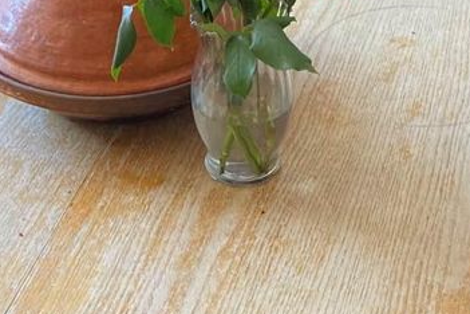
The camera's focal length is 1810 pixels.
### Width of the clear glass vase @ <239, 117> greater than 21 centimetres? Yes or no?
no

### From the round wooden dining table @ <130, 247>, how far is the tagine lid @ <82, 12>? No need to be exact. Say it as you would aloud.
twenty-seven centimetres

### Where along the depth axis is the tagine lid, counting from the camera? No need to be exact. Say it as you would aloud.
one hundred ninety-one centimetres

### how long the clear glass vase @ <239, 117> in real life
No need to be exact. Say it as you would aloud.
fifteen centimetres

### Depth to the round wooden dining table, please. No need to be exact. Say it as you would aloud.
one hundred eighty-four centimetres

